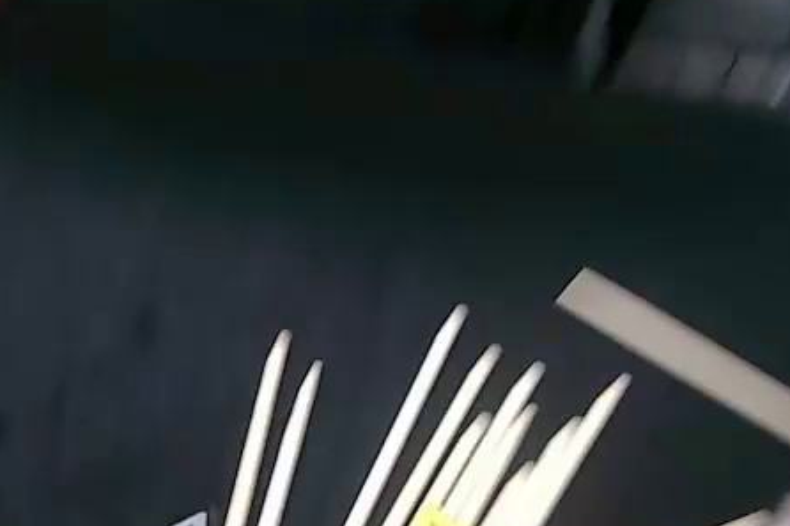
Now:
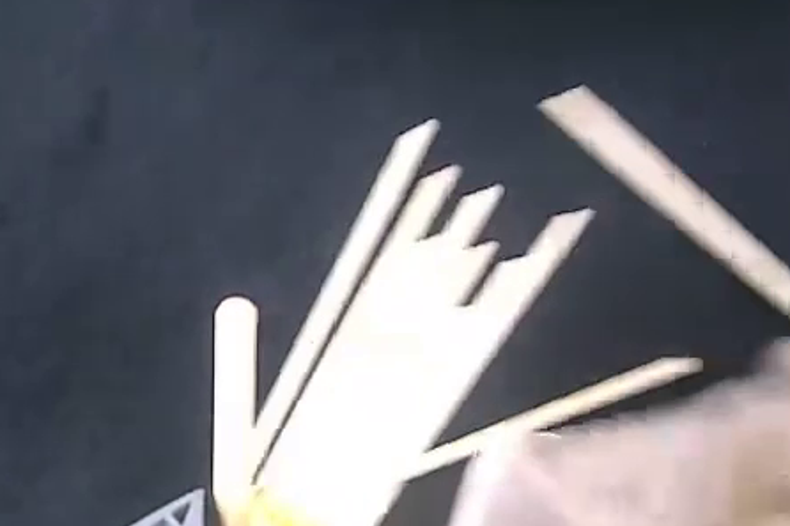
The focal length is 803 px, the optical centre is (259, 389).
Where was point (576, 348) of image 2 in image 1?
[629, 516]
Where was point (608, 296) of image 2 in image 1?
[654, 464]
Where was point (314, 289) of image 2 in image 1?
[357, 464]
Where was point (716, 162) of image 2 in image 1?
[738, 333]
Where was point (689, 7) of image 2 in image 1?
[688, 201]
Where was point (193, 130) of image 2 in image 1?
[236, 323]
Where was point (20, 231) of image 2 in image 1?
[71, 418]
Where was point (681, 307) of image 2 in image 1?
[730, 472]
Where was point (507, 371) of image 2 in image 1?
out of view
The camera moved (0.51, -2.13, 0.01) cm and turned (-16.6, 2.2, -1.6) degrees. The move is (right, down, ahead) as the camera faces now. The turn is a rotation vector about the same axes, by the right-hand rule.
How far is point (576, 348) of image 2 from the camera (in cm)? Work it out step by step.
Same point in image 1: (629, 516)
Lens distortion: small
Without the rotation = (629, 516) rotated by (16.6, -2.2, 1.6) degrees = (590, 291)
Disparity in y = 291 - 348 = -57 px
Pixels from centre = 291 - 389 = -98 px
Depth = (focal length * move down - pixels from centre * move ahead) / disparity = (803 * (-2.13) - (-98) * 0.01) / (-57) = (-1710.39 - (-0.98)) / (-57) = -1709.41 / (-57) = 30.0 cm
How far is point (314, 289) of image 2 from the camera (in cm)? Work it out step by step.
Same point in image 1: (357, 464)
Lens distortion: small
Without the rotation = (357, 464) rotated by (16.6, -2.2, 1.6) degrees = (328, 232)
Disparity in y = 232 - 289 = -57 px
Pixels from centre = 232 - 389 = -157 px
Depth = (focal length * move down - pixels from centre * move ahead) / disparity = (803 * (-2.13) - (-157) * 0.01) / (-57) = (-1710.39 - (-1.57)) / (-57) = -1708.82 / (-57) = 30.0 cm
